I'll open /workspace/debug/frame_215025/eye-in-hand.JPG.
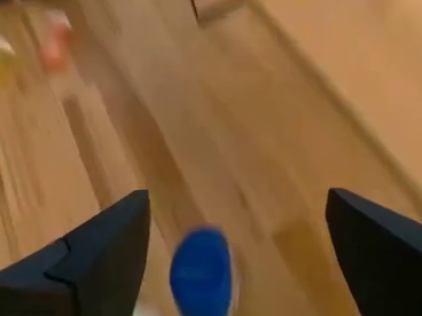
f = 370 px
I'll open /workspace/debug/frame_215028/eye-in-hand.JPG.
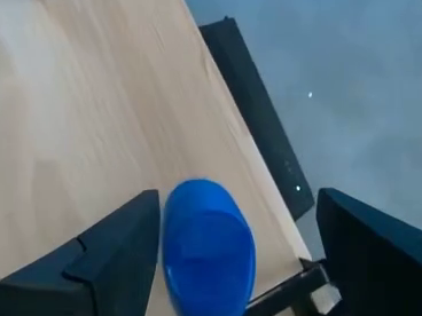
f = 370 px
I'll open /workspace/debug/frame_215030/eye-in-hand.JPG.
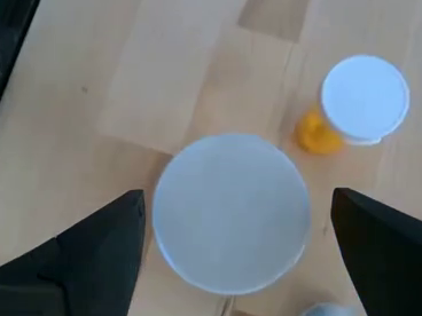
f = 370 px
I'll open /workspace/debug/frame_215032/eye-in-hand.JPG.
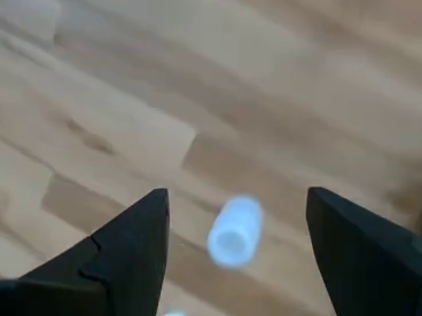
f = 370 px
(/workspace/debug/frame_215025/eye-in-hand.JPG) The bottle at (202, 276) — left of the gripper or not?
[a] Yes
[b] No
[a] Yes
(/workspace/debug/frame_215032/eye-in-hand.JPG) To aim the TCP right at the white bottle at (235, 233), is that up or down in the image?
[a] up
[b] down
[b] down
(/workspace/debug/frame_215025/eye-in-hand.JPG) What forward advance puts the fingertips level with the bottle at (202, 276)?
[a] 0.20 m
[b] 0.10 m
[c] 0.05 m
[b] 0.10 m
